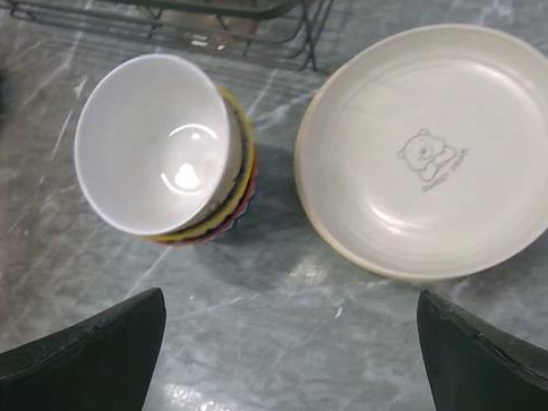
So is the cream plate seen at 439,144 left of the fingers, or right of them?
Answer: right
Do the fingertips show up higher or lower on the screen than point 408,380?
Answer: higher
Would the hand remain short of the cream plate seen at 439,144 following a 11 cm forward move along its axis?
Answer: yes
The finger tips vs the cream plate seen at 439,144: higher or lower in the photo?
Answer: lower
